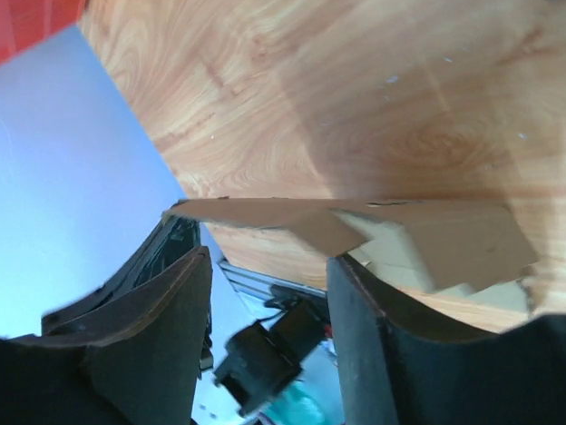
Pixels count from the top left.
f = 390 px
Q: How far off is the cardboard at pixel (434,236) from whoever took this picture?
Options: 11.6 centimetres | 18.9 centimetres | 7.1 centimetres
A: 18.9 centimetres
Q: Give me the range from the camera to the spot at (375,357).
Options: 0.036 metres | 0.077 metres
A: 0.077 metres
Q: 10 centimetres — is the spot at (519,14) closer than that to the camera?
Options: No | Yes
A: No
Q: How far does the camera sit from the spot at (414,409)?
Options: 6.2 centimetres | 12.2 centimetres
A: 6.2 centimetres
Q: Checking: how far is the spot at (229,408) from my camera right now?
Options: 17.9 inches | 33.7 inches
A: 17.9 inches
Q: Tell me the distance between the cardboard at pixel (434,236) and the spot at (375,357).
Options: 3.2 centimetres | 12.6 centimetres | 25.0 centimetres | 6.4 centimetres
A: 12.6 centimetres
